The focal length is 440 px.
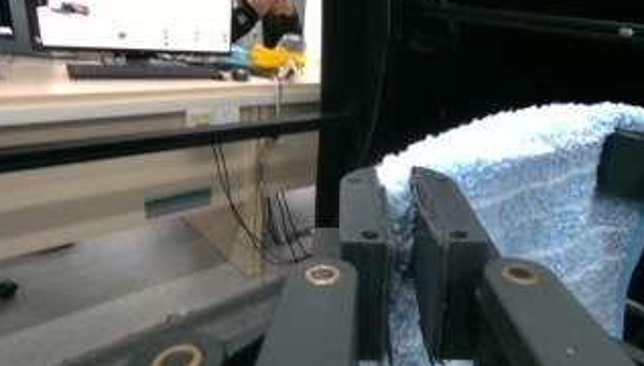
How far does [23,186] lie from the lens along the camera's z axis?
1147 mm

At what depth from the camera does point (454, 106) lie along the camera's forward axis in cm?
129.2

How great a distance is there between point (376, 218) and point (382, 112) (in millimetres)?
1270

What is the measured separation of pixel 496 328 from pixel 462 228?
0.020 meters

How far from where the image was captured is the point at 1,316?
1.433 metres

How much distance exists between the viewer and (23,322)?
1415mm

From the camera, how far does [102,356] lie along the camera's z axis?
130.6 cm

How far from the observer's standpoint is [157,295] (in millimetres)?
1578

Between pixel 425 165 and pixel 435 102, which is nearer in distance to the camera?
pixel 425 165

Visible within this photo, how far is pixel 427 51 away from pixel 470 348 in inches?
51.80

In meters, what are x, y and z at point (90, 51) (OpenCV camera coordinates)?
(-0.732, -0.416, 1.434)

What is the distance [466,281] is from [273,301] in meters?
1.601

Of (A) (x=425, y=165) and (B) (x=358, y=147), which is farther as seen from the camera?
(B) (x=358, y=147)

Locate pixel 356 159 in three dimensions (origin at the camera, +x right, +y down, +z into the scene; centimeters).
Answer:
(11.1, -7.4, 139.2)

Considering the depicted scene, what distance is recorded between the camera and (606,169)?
0.155 meters

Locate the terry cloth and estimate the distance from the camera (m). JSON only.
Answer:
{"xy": [529, 190], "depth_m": 0.143}

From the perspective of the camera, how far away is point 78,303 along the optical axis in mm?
1511
